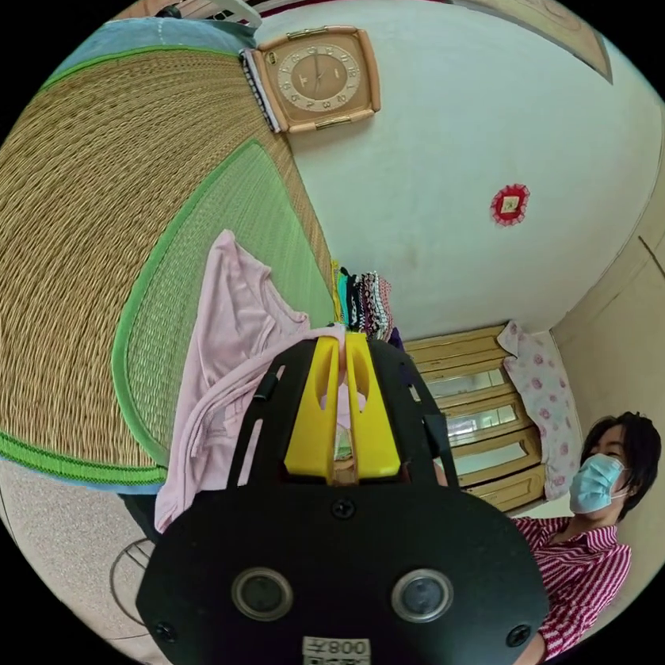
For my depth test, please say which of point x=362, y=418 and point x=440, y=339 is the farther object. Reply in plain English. I'd go with point x=440, y=339.
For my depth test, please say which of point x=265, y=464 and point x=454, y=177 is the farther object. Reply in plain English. I'd go with point x=454, y=177.
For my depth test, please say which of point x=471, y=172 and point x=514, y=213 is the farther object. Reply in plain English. I'd go with point x=514, y=213.
